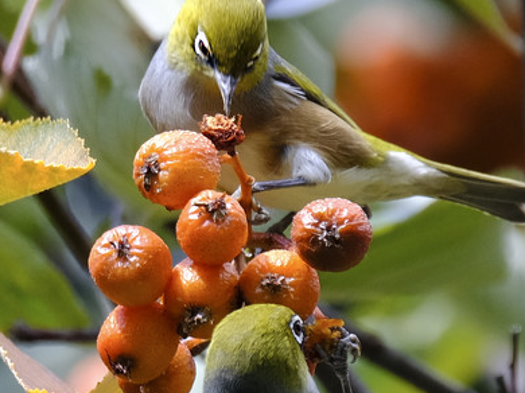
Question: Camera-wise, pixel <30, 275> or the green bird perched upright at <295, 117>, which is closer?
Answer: Looks like the green bird perched upright at <295, 117>.

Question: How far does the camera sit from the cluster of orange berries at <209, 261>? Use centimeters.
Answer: Maybe 44 centimeters.

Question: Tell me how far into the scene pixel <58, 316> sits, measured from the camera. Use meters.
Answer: 0.72 meters or so.

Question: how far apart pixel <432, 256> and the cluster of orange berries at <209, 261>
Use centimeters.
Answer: Roughly 24 centimeters in a straight line.

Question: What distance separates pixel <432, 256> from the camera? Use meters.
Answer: Looks like 0.68 meters.

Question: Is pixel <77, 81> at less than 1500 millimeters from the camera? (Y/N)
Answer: Y

